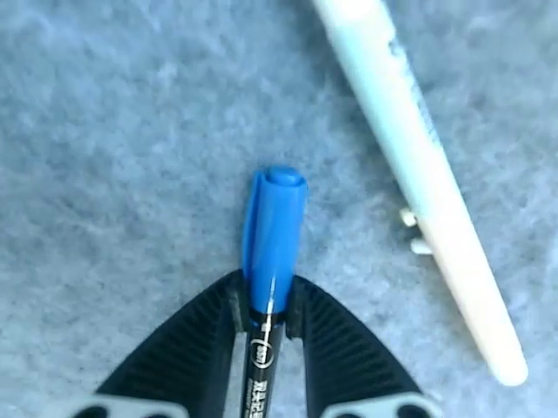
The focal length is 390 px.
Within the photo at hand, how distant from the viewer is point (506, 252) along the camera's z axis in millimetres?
114

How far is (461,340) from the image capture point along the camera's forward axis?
13.5 cm

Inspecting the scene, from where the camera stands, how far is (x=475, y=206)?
0.106 m

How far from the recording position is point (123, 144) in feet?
0.328

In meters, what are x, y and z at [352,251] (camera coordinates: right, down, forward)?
(0.019, 0.012, 0.116)

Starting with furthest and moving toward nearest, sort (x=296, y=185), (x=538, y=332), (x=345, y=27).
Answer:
1. (x=538, y=332)
2. (x=296, y=185)
3. (x=345, y=27)

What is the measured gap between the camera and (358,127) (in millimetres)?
95

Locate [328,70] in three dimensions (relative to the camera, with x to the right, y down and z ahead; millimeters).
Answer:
(9, -31, 88)

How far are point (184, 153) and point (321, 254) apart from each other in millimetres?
49

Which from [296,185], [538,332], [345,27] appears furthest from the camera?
[538,332]

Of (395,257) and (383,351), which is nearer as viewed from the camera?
(383,351)

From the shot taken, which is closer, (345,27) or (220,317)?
(345,27)

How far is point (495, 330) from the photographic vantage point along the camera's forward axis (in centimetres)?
11.8

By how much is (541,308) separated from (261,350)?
3.53 inches

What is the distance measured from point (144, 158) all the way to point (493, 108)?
0.086 metres

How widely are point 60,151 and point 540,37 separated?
0.379ft

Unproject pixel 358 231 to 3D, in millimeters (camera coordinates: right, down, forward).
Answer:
(20, 6, 112)

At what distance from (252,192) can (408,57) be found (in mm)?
49

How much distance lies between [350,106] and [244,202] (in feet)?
0.125

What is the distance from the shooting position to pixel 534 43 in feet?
0.272

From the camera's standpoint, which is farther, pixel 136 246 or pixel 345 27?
pixel 136 246

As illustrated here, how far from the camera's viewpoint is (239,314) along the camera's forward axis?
0.111 meters

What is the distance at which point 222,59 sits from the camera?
8.8 cm
